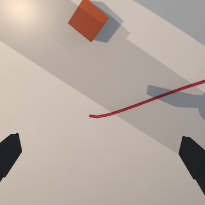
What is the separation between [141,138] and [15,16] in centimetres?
27.7

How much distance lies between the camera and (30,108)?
297 millimetres

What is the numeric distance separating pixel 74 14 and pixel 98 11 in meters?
0.029

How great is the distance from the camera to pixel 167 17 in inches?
9.24

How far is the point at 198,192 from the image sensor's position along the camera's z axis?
1.234ft

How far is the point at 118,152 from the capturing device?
0.333 metres

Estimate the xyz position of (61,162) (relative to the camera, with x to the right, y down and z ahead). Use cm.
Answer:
(-8.3, 12.1, 34.7)

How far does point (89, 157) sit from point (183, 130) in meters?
0.183

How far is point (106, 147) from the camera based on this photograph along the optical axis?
0.329 metres

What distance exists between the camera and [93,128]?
312mm

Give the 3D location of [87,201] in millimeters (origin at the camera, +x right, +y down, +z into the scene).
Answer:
(-33, 226, 394)

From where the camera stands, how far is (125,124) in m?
0.307

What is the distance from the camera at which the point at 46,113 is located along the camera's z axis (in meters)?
0.301
